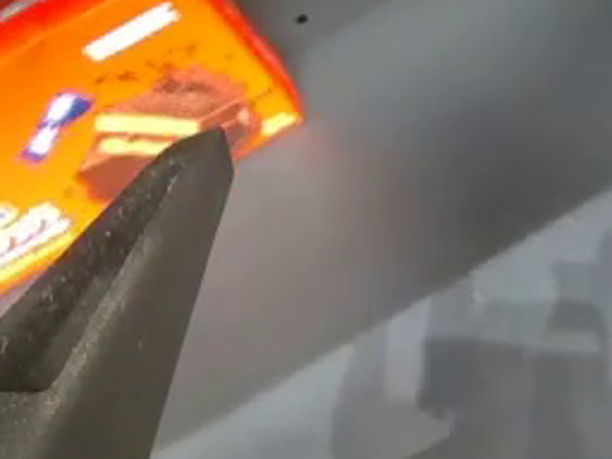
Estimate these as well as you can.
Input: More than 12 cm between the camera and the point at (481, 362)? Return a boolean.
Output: True
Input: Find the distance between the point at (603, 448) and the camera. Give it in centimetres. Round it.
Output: Roughly 25 cm
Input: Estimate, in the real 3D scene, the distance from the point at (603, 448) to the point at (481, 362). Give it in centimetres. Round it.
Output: Roughly 5 cm
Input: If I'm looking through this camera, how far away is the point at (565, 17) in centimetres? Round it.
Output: Roughly 32 cm
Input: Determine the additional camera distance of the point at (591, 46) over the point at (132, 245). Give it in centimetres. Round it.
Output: Roughly 21 cm
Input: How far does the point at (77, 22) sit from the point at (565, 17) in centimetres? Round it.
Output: Roughly 19 cm
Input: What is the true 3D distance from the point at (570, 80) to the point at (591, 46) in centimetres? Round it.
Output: Roughly 2 cm
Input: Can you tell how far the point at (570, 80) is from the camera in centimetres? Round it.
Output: Roughly 31 cm
